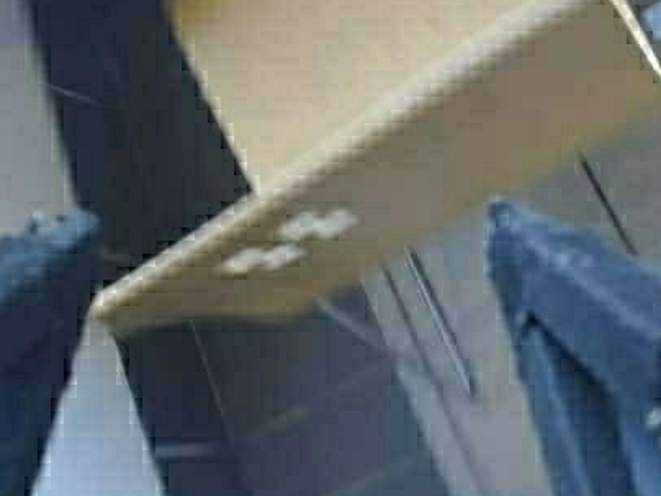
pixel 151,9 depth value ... 1517 millimetres
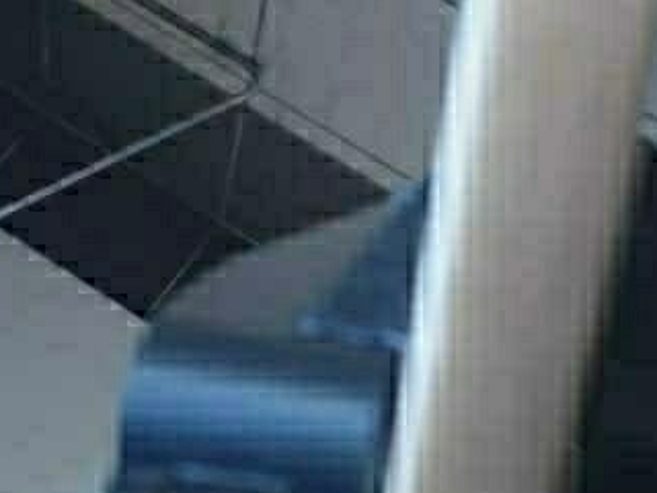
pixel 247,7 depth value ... 1199 millimetres
